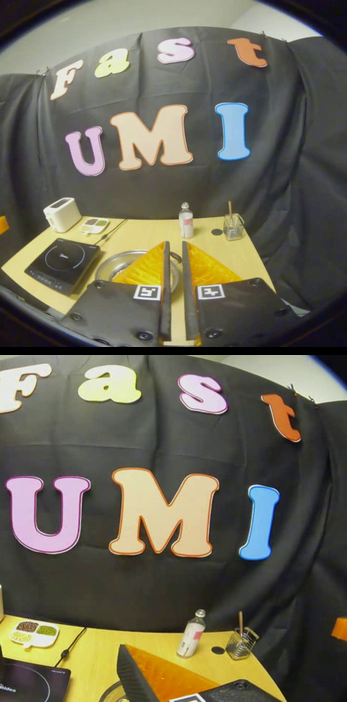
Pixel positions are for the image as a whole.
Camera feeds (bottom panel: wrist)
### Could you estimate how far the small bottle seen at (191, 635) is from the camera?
62.6 cm

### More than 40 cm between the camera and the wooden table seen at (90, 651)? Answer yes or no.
yes

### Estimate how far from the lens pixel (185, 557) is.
76.5 cm

